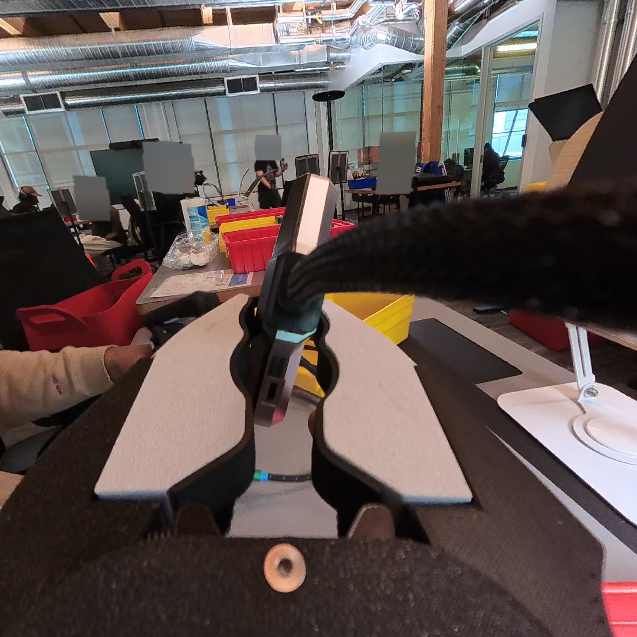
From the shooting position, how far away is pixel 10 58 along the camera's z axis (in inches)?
160.67

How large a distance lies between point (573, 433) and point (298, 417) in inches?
13.52

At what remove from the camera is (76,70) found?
183.41 inches

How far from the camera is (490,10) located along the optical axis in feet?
15.28

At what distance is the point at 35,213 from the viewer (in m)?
1.12

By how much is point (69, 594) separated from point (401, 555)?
46 mm

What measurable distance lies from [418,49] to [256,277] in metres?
5.72

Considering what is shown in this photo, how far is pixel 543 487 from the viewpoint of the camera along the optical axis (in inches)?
2.73

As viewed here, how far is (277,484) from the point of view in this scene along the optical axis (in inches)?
15.83

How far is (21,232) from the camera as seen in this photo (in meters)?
1.05

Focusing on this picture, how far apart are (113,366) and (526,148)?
5.63 meters

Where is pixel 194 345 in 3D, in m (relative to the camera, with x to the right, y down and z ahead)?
(-0.036, 0.008, 0.096)

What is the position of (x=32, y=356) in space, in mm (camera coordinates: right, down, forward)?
(-436, 59, 486)

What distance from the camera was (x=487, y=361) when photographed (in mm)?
632

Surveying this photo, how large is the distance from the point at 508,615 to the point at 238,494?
5.0cm

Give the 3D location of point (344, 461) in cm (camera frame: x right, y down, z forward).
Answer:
(0.4, 2.8, 6.9)

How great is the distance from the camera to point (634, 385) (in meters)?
1.70
